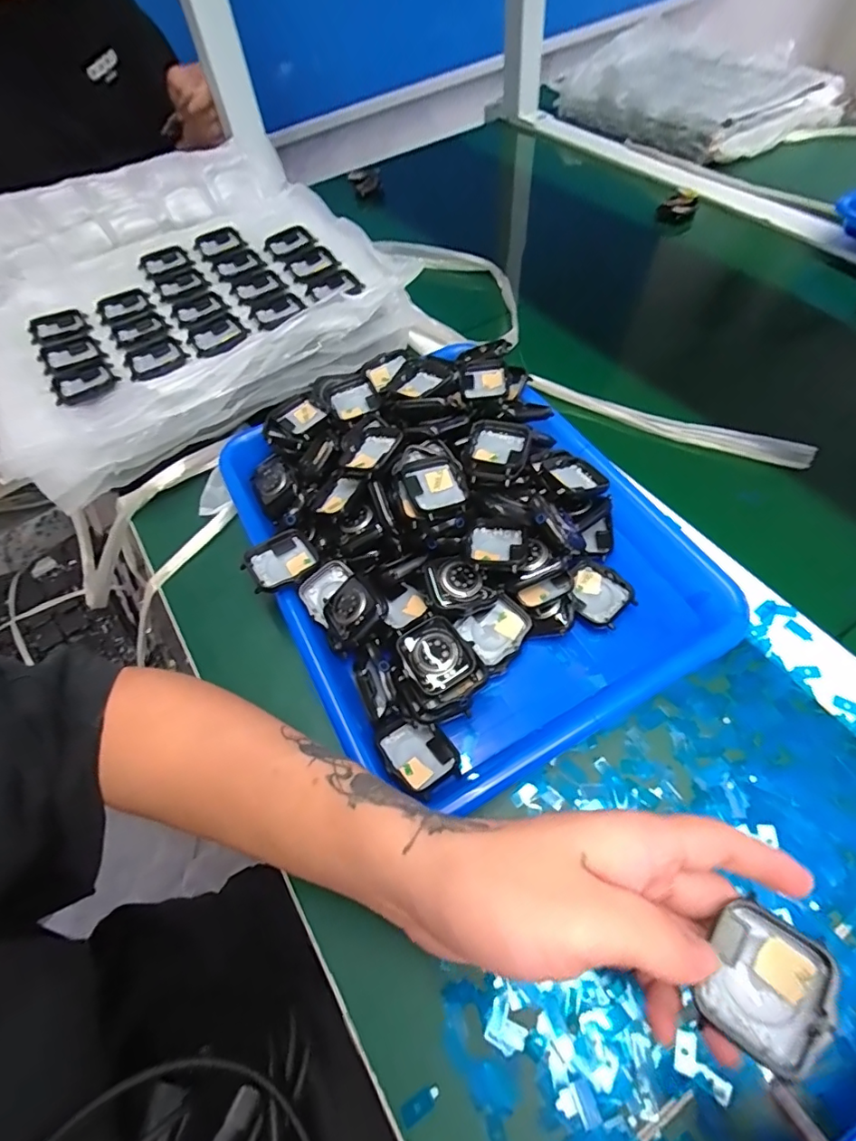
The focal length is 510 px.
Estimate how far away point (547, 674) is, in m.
0.33
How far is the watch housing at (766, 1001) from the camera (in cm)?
18.3
